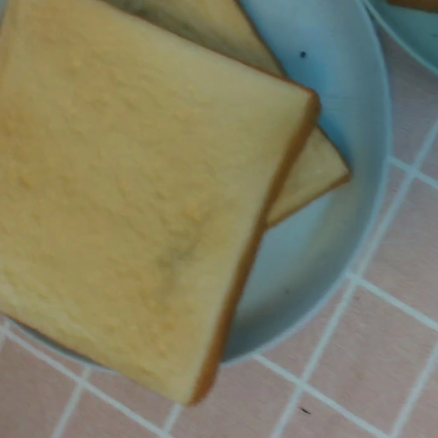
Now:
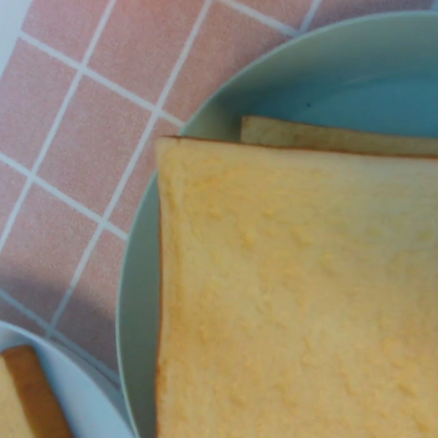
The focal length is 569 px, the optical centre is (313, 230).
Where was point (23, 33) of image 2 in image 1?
out of view
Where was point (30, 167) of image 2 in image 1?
out of view
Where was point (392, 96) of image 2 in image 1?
out of view
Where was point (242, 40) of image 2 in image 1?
out of view
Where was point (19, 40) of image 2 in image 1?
out of view
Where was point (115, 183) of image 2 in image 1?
out of view
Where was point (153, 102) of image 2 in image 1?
out of view
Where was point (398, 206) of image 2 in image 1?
out of view
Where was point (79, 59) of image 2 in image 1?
out of view
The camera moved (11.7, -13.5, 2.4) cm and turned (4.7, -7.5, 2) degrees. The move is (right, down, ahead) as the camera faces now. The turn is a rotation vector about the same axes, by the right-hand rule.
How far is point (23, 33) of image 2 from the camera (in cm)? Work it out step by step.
Same point in image 1: out of view, so can't triangulate
Estimated depth ≈ 26.0 cm
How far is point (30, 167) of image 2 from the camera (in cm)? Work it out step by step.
Same point in image 1: out of view, so can't triangulate
Estimated depth ≈ 24.9 cm
